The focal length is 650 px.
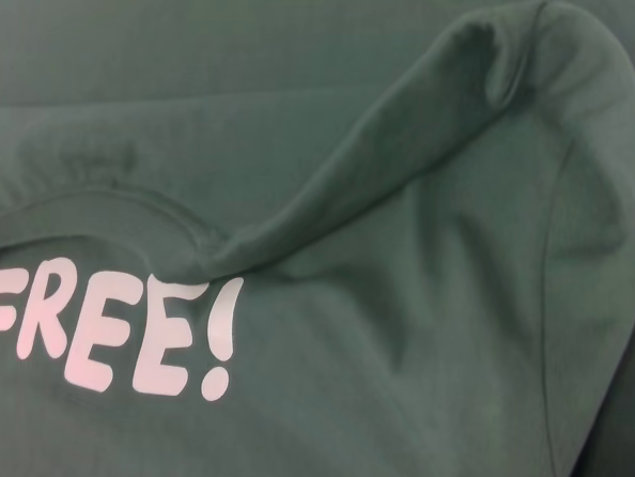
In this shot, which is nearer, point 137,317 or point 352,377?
point 352,377

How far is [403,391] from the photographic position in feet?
0.72

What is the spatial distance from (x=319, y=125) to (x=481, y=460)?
148 millimetres

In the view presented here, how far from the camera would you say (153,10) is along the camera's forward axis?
1.174 ft

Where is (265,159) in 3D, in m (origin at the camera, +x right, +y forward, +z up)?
(-0.023, 0.285, 0.034)

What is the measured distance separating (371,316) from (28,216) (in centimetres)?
21.6

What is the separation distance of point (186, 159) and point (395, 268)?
0.410 feet

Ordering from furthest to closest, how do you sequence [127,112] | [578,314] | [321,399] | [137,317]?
[127,112], [137,317], [321,399], [578,314]

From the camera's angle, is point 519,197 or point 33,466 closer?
point 519,197

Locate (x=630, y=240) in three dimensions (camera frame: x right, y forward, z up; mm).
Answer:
(97, 201, -1)

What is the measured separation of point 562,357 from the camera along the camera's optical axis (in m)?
0.20

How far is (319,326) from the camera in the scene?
0.24m

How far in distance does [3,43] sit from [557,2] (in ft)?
1.13

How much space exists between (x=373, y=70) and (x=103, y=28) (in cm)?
18.4

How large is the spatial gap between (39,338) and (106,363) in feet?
0.16

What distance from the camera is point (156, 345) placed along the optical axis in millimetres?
281

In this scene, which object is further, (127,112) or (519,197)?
(127,112)

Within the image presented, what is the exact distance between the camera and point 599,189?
0.21 m

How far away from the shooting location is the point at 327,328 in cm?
24.2

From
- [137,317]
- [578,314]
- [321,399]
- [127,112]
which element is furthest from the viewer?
[127,112]

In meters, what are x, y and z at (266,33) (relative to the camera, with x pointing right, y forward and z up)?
(-0.024, 0.311, 0.098)

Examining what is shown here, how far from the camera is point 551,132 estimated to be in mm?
225

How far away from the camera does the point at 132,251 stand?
308mm
